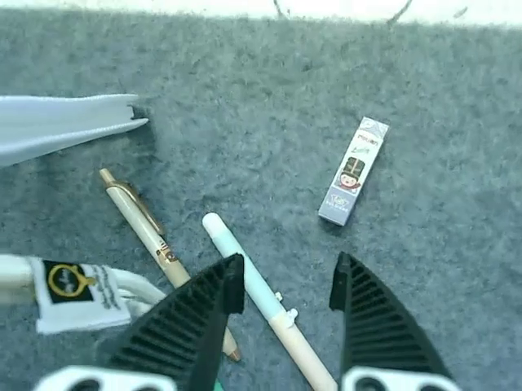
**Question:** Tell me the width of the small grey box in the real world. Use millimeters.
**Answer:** Around 16 mm

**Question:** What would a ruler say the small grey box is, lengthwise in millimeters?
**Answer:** Around 61 mm

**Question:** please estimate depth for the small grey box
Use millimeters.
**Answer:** Around 201 mm

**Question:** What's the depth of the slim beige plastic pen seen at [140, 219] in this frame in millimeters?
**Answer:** Around 227 mm

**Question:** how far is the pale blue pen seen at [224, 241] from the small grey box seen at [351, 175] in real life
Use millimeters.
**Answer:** Around 82 mm

